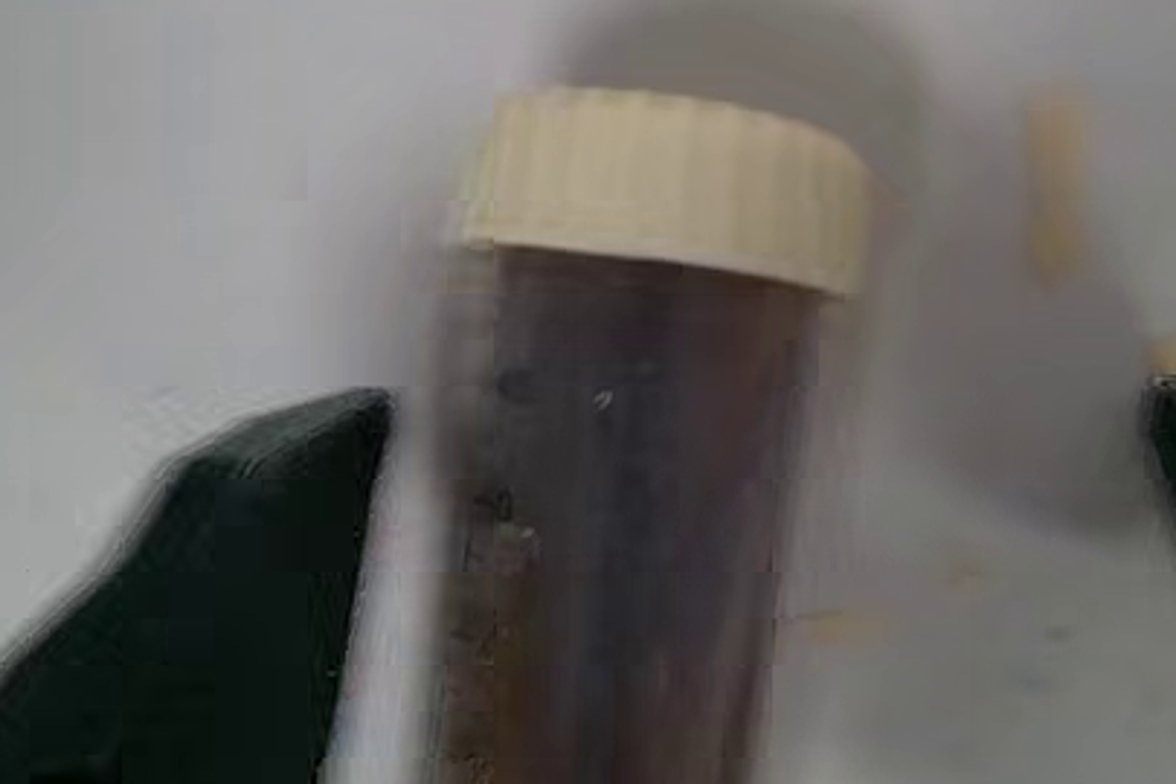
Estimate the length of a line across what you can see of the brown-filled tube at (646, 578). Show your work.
True size ~ 2.7 cm
Edges: (444, 555), (778, 594)
Size in the image = sqrt((778 - 444)**2 + (594 - 555)**2) = 336 px
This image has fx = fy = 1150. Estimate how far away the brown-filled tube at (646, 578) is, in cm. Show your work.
Depth = focal length * true size / size in the image = 1150 * 2.7 / 336 = 9.2 cm
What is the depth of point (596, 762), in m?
0.09
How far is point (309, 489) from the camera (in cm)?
8.3
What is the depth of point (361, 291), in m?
0.11
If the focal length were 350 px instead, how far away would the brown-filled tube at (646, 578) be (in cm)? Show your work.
Depth = focal length * true size / size in the image = 350 * 2.7 / 336 = 2.8 cm
